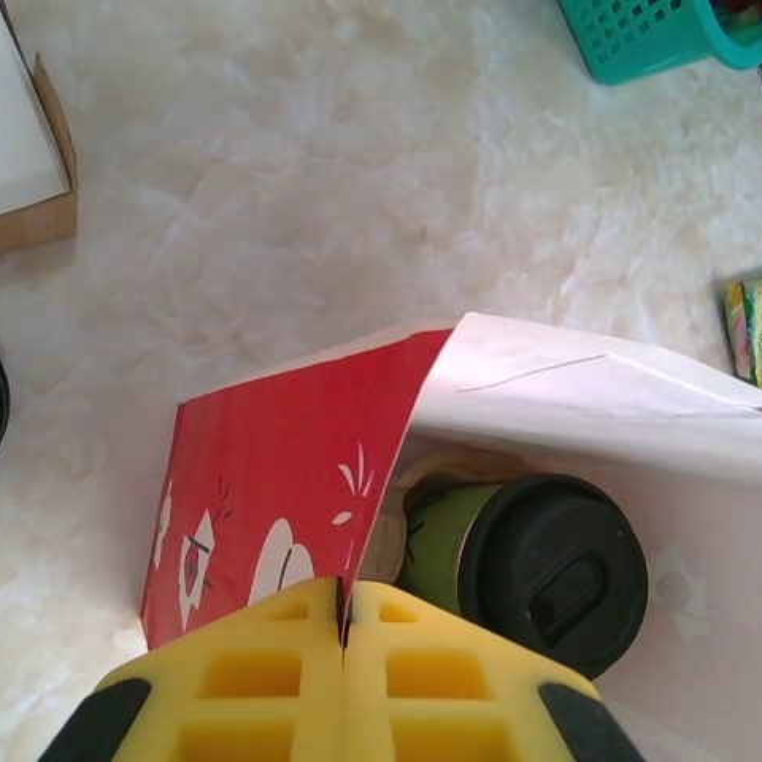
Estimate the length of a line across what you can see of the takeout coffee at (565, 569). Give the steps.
Actual size ≈ 10.6 cm
Edge pixels: (424, 502), (645, 608)
Size in the image = √((645 - 424)² + (608 - 502)²) = 245 px
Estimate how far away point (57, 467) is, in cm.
29.6
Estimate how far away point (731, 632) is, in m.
0.24
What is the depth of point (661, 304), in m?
0.46
